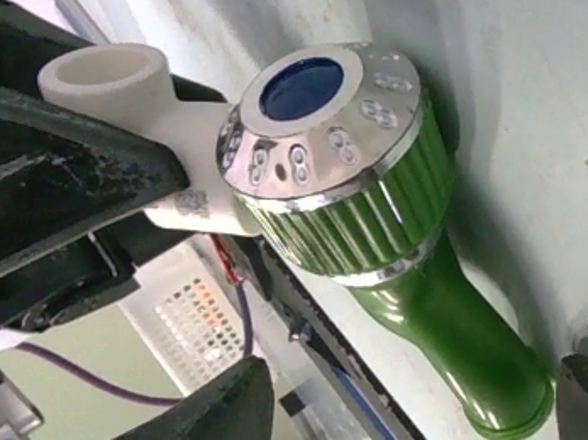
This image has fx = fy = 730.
Checking: how far is the surface at [158, 99] from my camera right now in cm? Roughly is fine. Tell me briefly. The estimated depth of the surface at [158, 99] from the camera is 21 cm.
Say whether the surface at [146, 303] sits closer to the lens than the surface at [363, 115] does. True or false? false
What's the length of the vector from the surface at [158, 99] to the surface at [565, 344] in cm? Roughly is fine. Tell me briefly. Measured point to point, the surface at [158, 99] and the surface at [565, 344] are 13 cm apart.
Work out how far the surface at [287, 271] is from the camera's viewpoint. Use cm. Roughly is fine. Tell me briefly. From the viewpoint of this photo, the surface at [287, 271] is 43 cm away.
What's the z-distance of the surface at [544, 198] from the camera in cm? Roughly is fine. Tell me briefly. The surface at [544, 198] sits 12 cm from the camera.
Please estimate how far the surface at [146, 303] lies from the surface at [544, 198]. Use cm. Roughly is fine. Tell me briefly. Taking depth into account, the surface at [146, 303] and the surface at [544, 198] are 83 cm apart.
Would you say the surface at [565, 344] sits under 30 cm away from the camera? True or false? true
